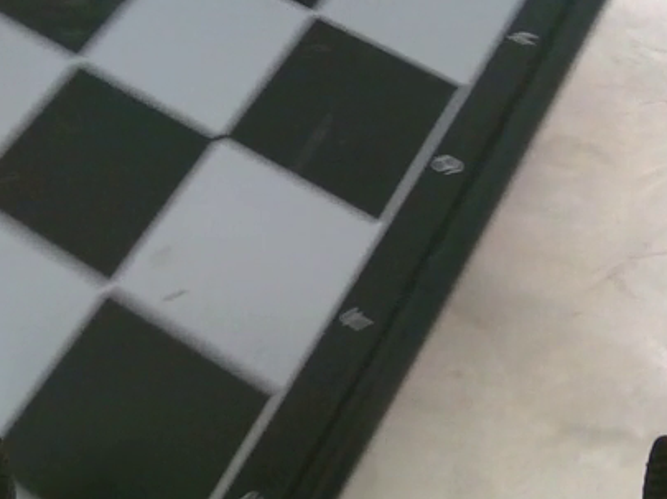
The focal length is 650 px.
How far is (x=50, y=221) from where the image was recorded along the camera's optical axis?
5.22 inches

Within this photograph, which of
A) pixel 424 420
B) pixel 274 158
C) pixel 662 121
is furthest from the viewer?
pixel 662 121

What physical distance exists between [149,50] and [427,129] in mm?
66

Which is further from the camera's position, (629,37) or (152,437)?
(629,37)

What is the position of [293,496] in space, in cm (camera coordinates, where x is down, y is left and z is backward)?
(4.4, 0.7, -11.7)

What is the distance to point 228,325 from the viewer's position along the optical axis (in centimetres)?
12.6

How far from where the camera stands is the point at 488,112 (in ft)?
0.473

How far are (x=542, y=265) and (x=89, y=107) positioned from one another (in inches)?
4.77

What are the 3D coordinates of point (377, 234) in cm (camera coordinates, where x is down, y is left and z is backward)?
(-0.3, -0.9, -13.3)

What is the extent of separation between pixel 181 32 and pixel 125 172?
38mm

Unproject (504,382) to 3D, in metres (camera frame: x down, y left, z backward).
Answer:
(0.033, -0.043, -0.164)

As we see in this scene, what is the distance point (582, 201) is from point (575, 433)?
2.50 inches

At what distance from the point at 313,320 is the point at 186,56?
68 mm

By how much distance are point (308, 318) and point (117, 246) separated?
0.042 metres

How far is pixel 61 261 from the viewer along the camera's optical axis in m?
0.130

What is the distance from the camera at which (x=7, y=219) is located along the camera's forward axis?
0.434 ft

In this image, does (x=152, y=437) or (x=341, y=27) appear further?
(x=341, y=27)

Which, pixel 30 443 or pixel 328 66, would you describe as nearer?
pixel 30 443

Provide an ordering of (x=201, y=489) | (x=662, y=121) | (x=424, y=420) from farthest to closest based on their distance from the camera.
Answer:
1. (x=662, y=121)
2. (x=424, y=420)
3. (x=201, y=489)

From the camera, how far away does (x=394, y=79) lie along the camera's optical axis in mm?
146

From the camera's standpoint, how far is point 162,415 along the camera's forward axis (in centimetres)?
12.0

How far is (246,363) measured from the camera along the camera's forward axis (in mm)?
124

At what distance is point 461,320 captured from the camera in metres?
0.170
